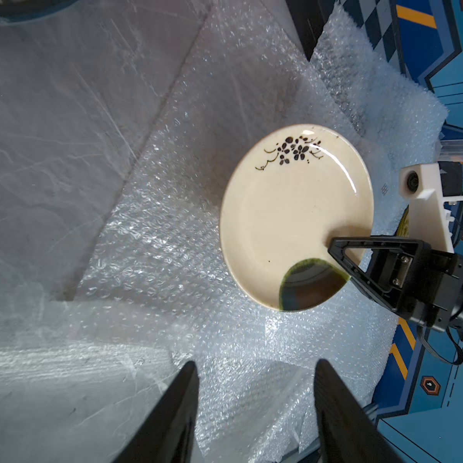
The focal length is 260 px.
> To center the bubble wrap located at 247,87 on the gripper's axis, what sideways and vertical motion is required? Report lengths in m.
left 0.011 m, up 0.088 m
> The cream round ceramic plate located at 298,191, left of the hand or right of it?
right
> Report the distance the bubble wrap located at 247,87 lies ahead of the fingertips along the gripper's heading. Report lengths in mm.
230 mm
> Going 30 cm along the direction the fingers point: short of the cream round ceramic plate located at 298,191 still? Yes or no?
no
